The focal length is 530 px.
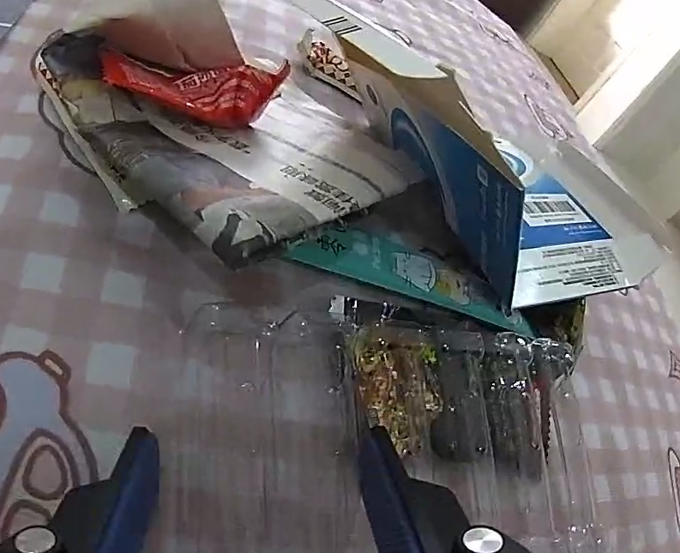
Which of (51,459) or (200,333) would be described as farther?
(200,333)

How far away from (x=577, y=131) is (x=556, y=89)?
0.078m

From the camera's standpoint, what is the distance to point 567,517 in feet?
0.570

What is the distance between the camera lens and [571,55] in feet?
11.567

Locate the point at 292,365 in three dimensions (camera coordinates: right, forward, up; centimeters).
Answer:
(-1.4, 15.5, -2.6)

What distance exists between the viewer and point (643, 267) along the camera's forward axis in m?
0.226

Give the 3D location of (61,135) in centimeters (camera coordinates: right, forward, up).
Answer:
(-9.6, 16.3, 5.1)

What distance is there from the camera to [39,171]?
15.0 centimetres

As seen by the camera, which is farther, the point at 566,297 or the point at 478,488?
the point at 566,297

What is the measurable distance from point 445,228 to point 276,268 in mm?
77

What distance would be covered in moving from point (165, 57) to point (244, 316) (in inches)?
3.42

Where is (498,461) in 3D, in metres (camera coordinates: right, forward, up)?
(0.057, 0.172, -0.063)

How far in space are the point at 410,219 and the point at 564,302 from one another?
0.238 feet

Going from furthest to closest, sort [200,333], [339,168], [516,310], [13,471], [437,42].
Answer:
1. [437,42]
2. [516,310]
3. [339,168]
4. [200,333]
5. [13,471]

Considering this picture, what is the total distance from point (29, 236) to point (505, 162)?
0.138 metres

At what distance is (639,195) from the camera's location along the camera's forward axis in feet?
9.505

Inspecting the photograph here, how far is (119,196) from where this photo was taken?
15.9 centimetres

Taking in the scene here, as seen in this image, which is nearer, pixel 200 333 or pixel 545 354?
pixel 200 333

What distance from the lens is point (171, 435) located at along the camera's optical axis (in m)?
0.125

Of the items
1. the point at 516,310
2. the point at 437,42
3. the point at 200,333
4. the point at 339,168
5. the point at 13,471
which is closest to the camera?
the point at 13,471

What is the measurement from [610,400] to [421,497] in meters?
0.180

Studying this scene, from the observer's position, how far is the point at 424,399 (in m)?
0.165

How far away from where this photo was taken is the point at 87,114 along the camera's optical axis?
136mm
